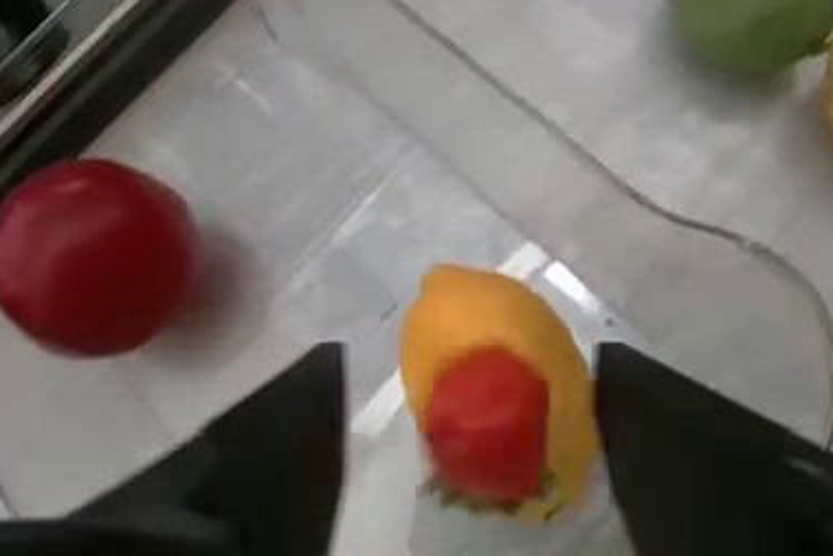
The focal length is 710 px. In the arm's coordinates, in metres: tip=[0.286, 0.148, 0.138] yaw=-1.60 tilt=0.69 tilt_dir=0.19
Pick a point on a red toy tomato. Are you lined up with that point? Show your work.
Red toy tomato: at (93, 236)
Spot straight below the gripper: (513, 442)
Error right in the image: about -0.126 m
Error up in the image: about 0.061 m
Image right, in the arm's axes = (cos(yaw), sin(yaw)) = (cos(-1.60), sin(-1.60)) = (-0.029, -1.000)
Image up, in the arm's axes = (-sin(yaw), cos(yaw)) = (1.000, -0.029)
Move = error right * image right + error up * image up = -0.126 * (-0.029, -1.000) + 0.061 * (1.000, -0.029) = (0.065, 0.124) m
Target = tip + move = (0.286, 0.148) + (0.065, 0.124) = (0.351, 0.272) m
Distance to move = sqrt(0.065^2 + 0.124^2) = 0.140 m
Lined up (within 0.02 m)? 0.140 >= 0.02, so no
